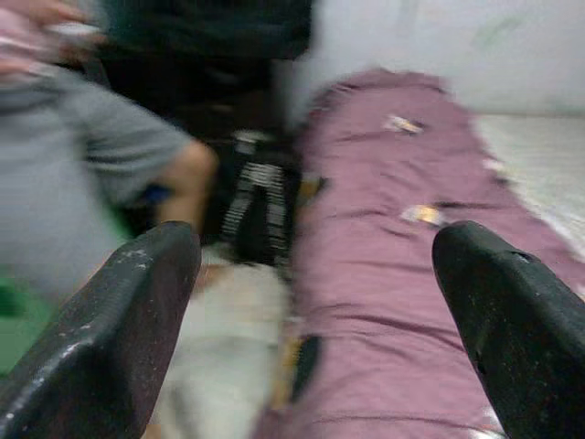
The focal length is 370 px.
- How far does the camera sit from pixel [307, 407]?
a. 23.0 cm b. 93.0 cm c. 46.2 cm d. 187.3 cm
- c.
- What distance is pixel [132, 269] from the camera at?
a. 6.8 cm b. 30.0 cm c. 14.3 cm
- a.
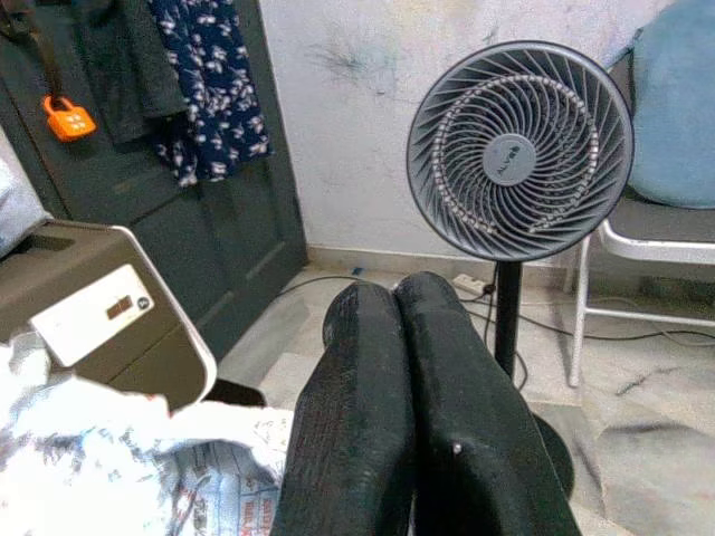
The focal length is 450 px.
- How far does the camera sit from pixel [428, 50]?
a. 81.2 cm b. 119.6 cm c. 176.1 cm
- b.
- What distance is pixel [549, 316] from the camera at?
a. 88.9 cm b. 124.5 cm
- b.
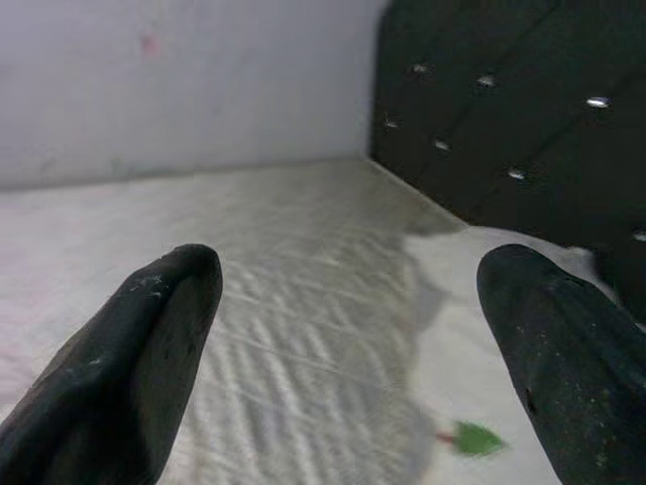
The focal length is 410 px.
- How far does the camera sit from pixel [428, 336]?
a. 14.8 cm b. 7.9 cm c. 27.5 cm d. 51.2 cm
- d.
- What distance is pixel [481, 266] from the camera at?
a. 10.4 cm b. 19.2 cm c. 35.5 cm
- a.
